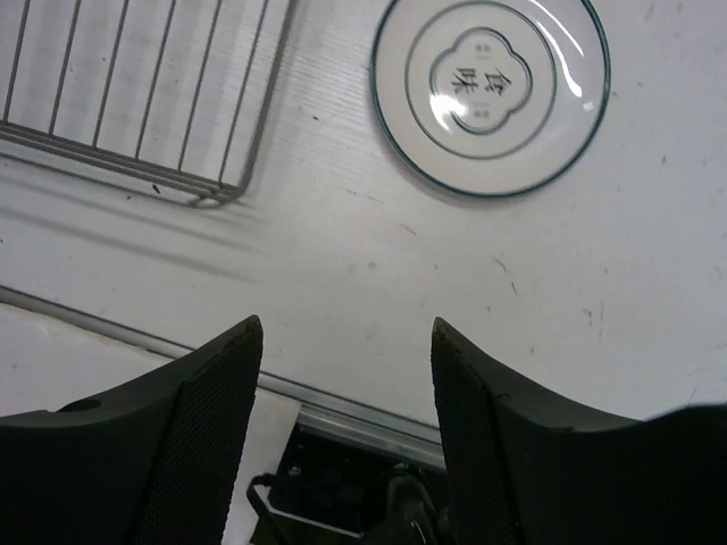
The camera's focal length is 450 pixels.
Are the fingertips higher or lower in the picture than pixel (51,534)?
Higher
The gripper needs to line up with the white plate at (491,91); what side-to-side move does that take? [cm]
Right 10.2 cm
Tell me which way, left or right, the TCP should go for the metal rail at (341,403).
Left
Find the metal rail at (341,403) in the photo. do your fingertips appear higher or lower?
Higher
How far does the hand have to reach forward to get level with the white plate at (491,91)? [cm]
24.3 cm
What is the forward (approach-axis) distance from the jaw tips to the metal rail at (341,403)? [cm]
6.7 cm
